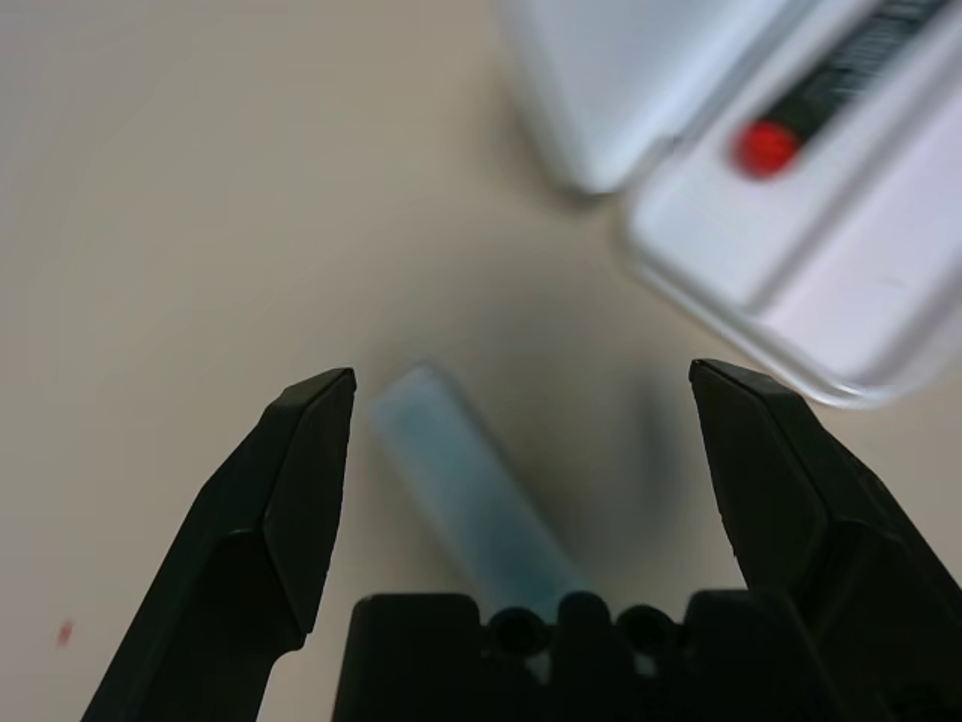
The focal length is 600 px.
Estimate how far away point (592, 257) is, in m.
0.179
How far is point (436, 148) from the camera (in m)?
0.196
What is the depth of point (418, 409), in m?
0.180
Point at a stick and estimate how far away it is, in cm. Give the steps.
Location: (468, 492)
Opposite edges: (433, 526), (512, 475)
Size in pixels = sqrt((512 - 433)^2 + (526 - 475)^2) = 94 px
Real size ≈ 2.8 cm
Depth = focal length * real size / size in pixels = 600 * 2.8 / 94 = 17.9 cm
